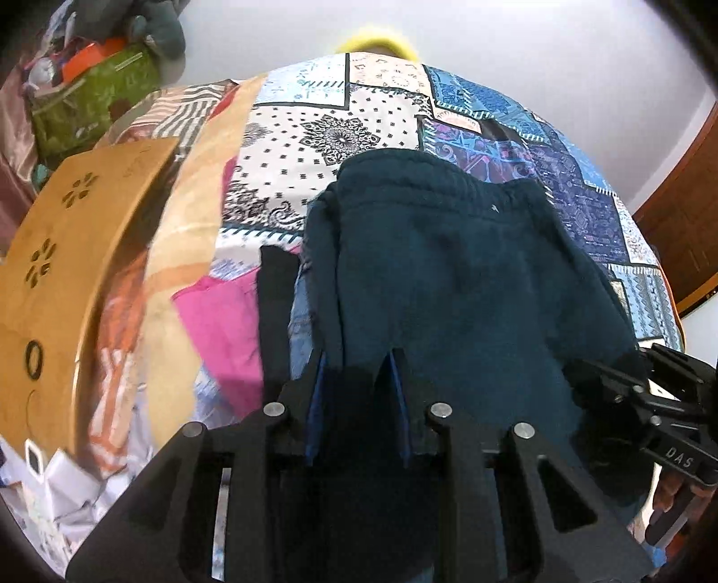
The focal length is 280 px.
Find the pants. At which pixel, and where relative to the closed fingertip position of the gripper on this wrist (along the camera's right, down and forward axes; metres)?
[453,278], offset (0.050, -0.040, 0.008)

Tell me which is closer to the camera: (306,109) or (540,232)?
(540,232)

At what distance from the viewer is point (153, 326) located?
18.1 cm

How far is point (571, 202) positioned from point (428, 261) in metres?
0.400

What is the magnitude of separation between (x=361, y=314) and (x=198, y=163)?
11.28 inches

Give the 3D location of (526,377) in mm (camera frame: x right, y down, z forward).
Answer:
(86, 46, 118)

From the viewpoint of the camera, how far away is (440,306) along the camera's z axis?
13.1 cm

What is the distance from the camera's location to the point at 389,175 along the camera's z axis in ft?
0.490

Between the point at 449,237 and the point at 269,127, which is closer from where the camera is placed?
the point at 449,237

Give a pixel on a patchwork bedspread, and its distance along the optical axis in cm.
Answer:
[584, 188], 34.6 cm

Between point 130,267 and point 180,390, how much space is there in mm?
202

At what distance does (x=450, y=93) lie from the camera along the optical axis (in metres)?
0.352

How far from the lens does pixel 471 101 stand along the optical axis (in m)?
0.359

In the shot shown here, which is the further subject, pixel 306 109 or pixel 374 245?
pixel 306 109

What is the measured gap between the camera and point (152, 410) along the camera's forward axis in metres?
0.155

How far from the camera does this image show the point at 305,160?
0.856ft

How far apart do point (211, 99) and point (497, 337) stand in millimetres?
647

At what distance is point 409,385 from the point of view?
0.292 ft

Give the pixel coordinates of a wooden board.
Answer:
[76,251]

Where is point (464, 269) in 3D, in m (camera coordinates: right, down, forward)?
(0.057, -0.010, 0.141)
